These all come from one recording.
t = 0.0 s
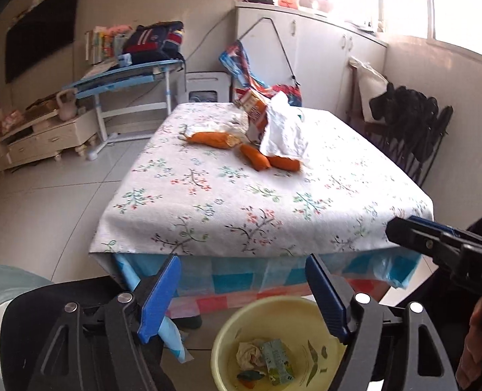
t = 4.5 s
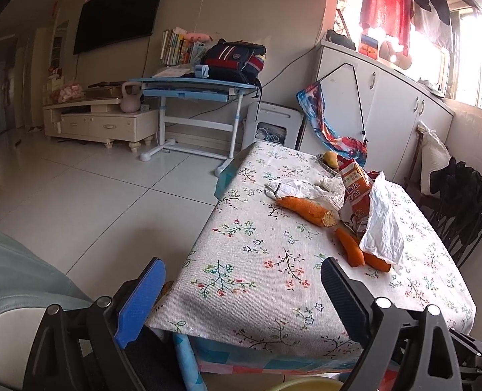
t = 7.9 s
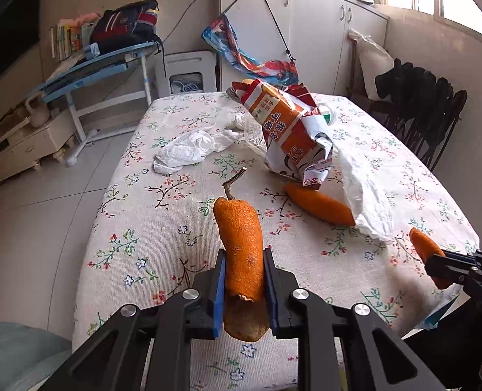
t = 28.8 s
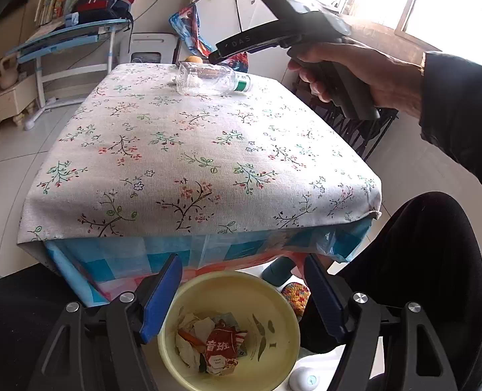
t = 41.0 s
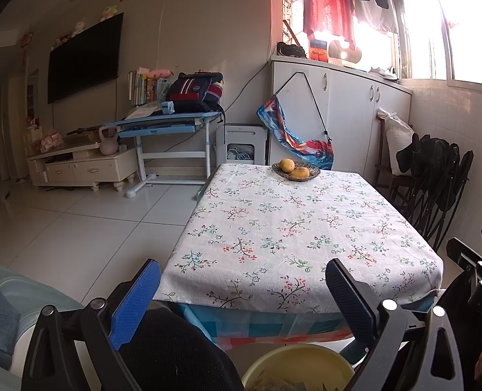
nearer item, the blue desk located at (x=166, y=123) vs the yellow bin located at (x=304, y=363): yellow bin
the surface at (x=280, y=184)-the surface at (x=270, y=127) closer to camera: surface at (x=280, y=184)
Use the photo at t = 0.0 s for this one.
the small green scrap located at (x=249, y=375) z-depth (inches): 13.2
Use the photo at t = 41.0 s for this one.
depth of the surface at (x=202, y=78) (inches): 44.9
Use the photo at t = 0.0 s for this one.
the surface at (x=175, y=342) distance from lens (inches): 9.0
